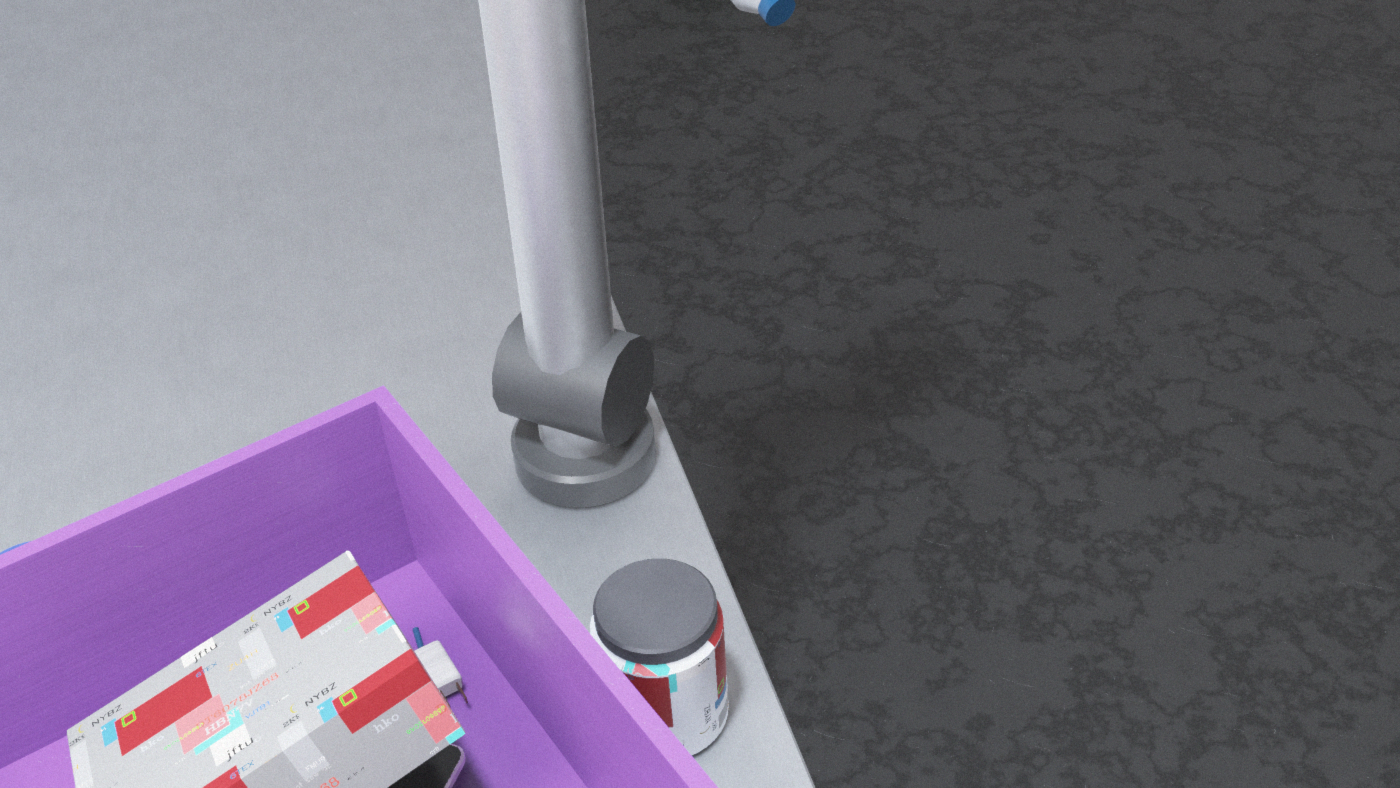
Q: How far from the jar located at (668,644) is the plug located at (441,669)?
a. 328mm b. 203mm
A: b
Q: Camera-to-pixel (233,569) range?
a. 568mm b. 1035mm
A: b
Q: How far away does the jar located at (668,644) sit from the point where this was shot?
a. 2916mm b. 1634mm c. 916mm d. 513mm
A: c
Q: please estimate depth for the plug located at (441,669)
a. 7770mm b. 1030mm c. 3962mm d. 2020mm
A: b
